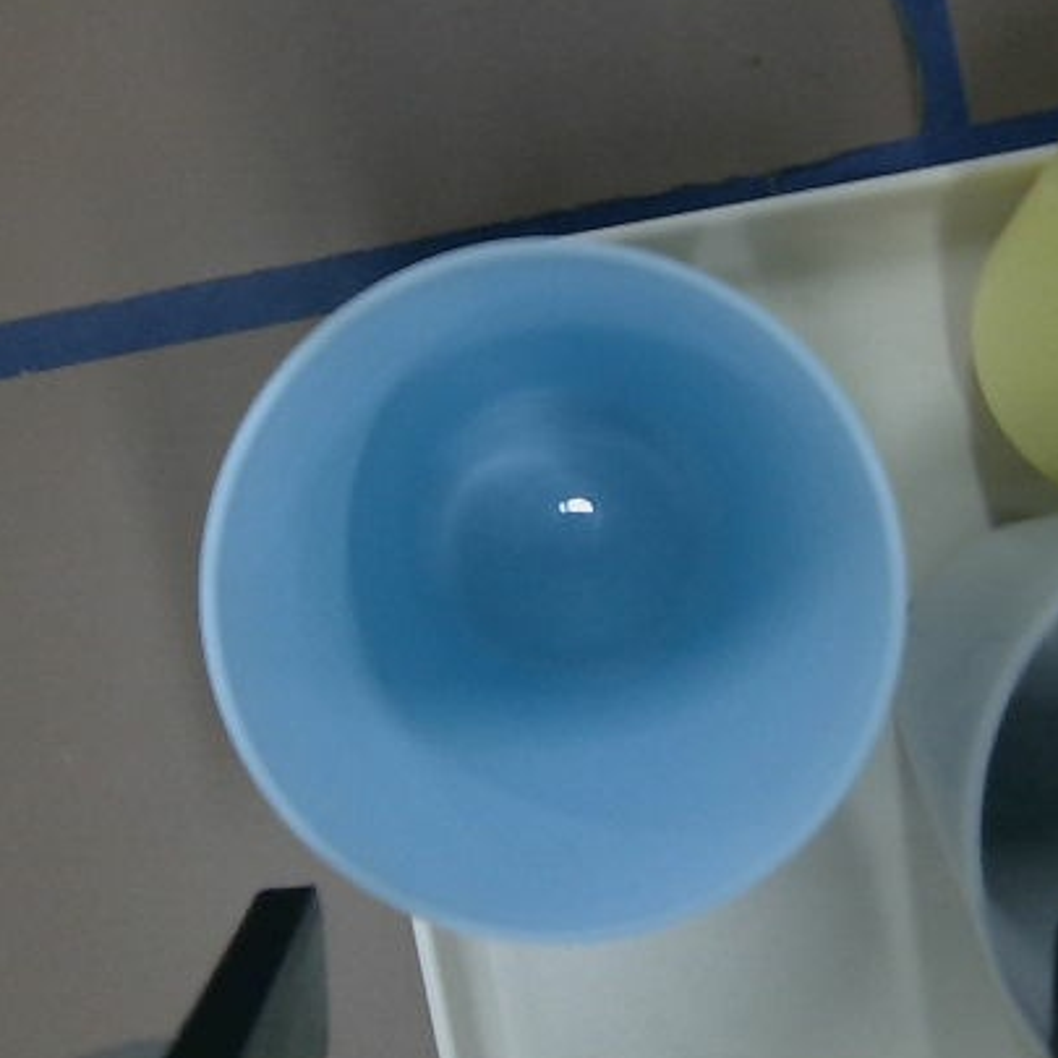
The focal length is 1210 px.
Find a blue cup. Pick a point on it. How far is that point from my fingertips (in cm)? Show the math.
Where the fingertips would meet: pixel (683, 909), depth ~ 16.0 cm
Blue cup: pixel (557, 586), depth ~ 20.7 cm
Ahead = object depth - fingertip depth = 20.7 - 16.0 = 4.7 cm
Right of the fingertips ~ -1.8 cm
Down from the fingertips ~ -3.8 cm
Total distance = sqrt(ahead**2 + right**2 + down**2) = sqrt(4.7**2 + (-1.8)**2 + (-3.8)**2) = 6.3 cm
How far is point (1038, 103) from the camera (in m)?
0.212
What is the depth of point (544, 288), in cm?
14.4
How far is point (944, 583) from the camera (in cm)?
19.9
